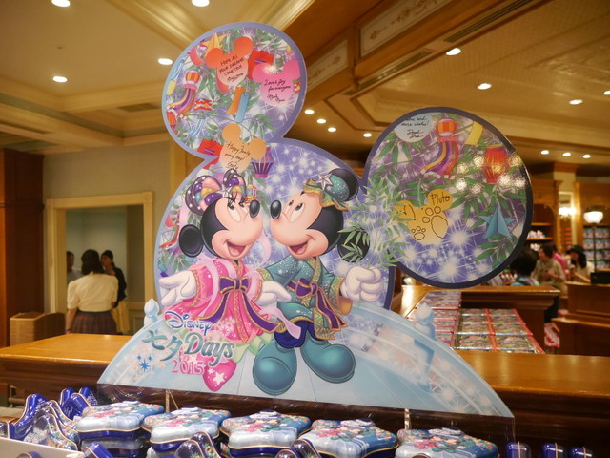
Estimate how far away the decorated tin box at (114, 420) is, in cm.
106.6
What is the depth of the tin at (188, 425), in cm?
100.8
